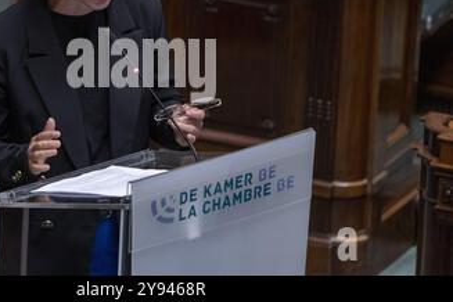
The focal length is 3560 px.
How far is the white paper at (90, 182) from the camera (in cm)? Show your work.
Edge pixels: (32, 192), (166, 170)
Real size parallel to the image plane ≈ 22.0 cm
Apparent size = √((166 - 32)² + (192 - 170)²) = 136 px
Distance from the camera = focal length × real size / apparent size = 3560 × 22.0 / 136 = 575.9 cm
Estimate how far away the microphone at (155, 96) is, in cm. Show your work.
Edge pixels: (110, 39), (196, 161)
Real size parallel to the image plane ≈ 26.8 cm
Apparent size = √((196 - 110)² + (161 - 39)²) = 149 px
Distance from the camera = focal length × real size / apparent size = 3560 × 26.8 / 149 = 640.3 cm
